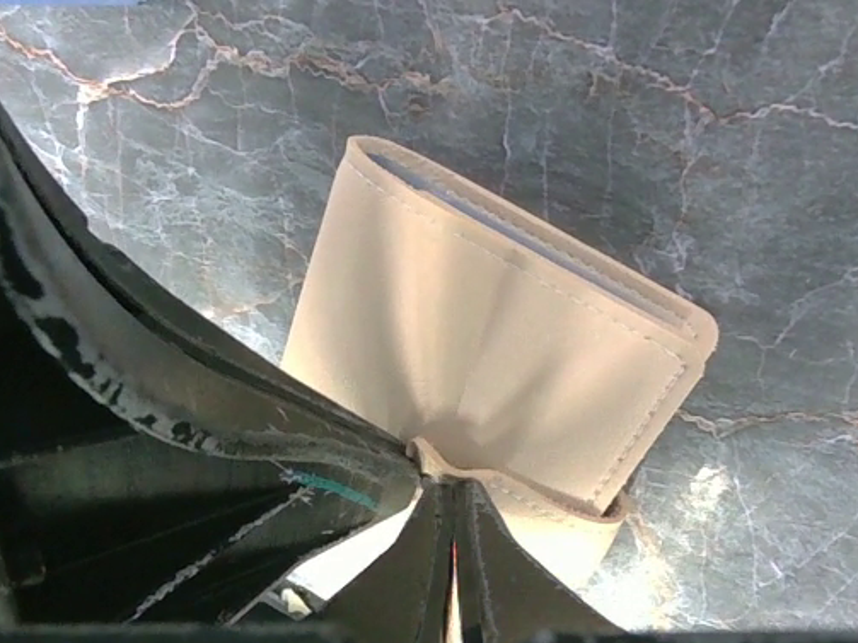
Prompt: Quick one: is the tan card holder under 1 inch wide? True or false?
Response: False.

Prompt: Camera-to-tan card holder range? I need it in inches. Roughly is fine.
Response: 5 inches.

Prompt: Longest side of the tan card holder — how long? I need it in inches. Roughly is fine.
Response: 3 inches.

